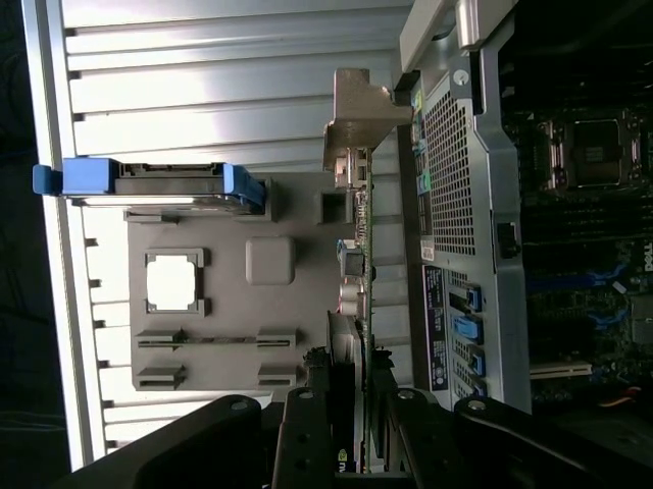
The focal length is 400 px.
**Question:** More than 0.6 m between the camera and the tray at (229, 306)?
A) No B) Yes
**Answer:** A

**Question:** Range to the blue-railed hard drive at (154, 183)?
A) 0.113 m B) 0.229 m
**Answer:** B

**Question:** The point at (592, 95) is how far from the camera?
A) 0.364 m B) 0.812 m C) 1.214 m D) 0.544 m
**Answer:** A

